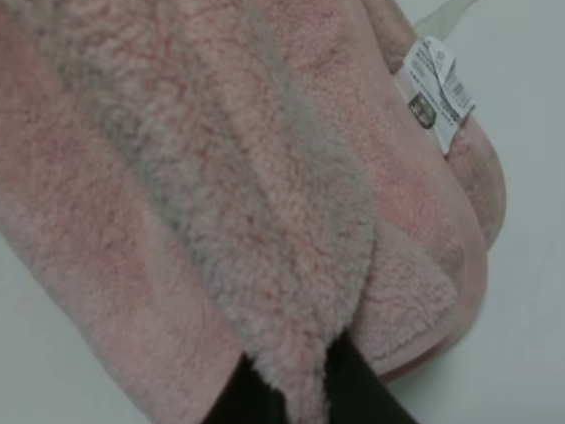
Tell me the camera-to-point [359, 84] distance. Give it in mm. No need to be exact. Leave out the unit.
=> 168
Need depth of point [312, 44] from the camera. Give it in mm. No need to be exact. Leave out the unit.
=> 167
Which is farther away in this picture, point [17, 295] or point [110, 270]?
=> point [17, 295]
